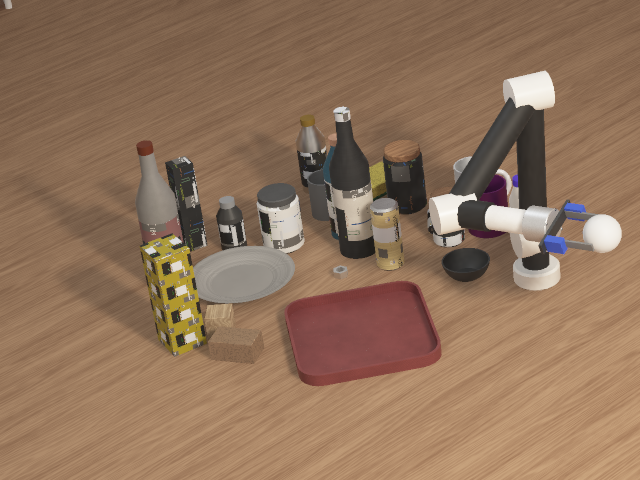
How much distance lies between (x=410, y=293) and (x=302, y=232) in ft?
0.990

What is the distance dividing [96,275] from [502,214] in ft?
3.040

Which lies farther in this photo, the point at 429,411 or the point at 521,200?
the point at 521,200

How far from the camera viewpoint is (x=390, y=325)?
314.4 cm

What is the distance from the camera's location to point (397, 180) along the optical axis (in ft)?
11.327

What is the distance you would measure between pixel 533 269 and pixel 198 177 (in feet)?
2.887

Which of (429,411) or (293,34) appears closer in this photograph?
(429,411)

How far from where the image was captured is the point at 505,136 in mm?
2970

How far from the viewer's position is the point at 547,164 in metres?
3.604

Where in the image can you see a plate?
(242, 274)

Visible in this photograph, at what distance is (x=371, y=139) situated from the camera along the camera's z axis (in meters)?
3.801

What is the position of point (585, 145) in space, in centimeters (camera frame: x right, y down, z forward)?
(55.7, -19.8, 365.6)

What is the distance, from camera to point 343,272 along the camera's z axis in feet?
10.842

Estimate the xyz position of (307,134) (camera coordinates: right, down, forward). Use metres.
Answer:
(-0.026, -0.215, 3.559)

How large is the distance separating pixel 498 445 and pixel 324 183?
906 mm

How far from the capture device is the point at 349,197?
3.300 metres

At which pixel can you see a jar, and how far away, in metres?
(405, 175), 3.444 metres

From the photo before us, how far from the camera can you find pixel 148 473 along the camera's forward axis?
9.365 feet
